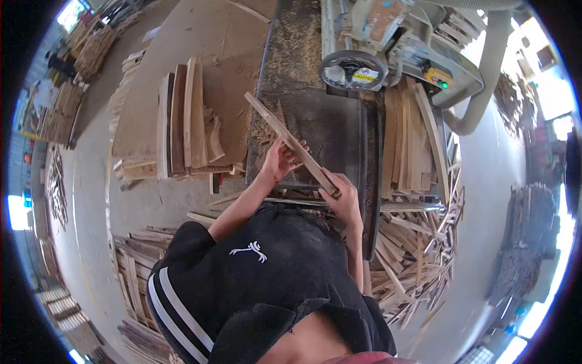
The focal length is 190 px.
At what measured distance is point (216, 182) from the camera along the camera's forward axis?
125.5 centimetres

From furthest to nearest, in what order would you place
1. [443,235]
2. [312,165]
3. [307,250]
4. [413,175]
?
[443,235] > [413,175] > [312,165] > [307,250]

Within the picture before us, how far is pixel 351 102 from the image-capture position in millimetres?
668

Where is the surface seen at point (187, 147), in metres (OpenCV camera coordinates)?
(-0.381, -0.096, 0.578)

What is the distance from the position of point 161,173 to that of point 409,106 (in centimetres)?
99.5

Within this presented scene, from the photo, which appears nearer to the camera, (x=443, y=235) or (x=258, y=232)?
(x=258, y=232)

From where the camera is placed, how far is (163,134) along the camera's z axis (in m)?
0.565

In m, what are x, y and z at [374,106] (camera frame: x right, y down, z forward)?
(0.313, -0.269, 0.650)

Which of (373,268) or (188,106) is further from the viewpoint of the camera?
(373,268)

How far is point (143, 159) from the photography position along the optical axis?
2.016 ft

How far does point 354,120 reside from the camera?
2.181 ft

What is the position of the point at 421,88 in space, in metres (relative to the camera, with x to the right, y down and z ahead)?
(0.496, -0.338, 0.549)

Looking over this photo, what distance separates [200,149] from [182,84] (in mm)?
305

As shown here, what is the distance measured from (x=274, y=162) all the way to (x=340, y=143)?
11.00 inches

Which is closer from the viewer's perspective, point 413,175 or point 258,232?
point 258,232

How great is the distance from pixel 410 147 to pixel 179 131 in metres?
0.858

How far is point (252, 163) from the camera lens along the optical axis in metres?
0.634

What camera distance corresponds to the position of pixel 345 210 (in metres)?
0.458

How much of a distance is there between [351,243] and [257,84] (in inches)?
25.32

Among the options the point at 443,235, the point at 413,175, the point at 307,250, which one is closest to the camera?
the point at 307,250

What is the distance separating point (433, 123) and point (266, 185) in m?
0.673

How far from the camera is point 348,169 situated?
649mm

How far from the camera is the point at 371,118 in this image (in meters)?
0.644
